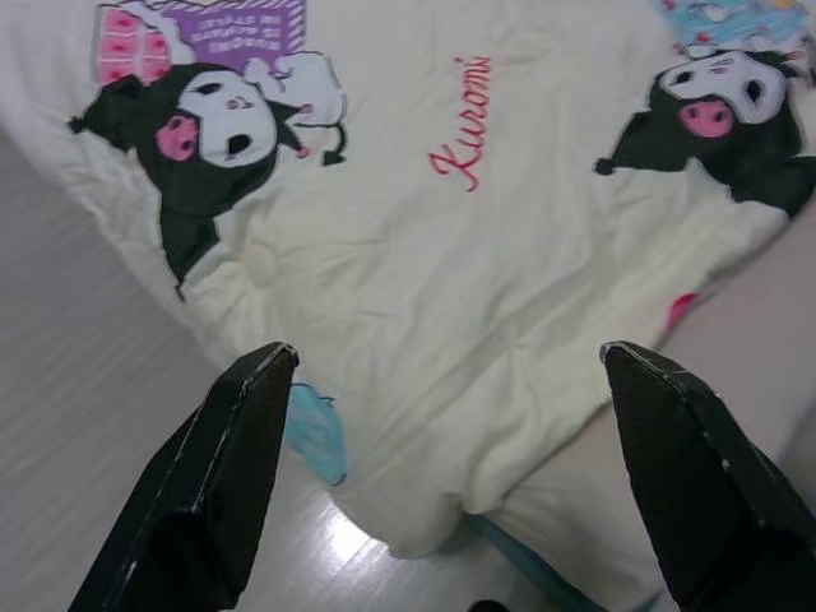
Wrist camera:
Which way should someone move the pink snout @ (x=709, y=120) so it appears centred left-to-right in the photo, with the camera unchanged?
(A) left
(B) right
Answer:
A
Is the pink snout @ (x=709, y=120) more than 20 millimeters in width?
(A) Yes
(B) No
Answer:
A
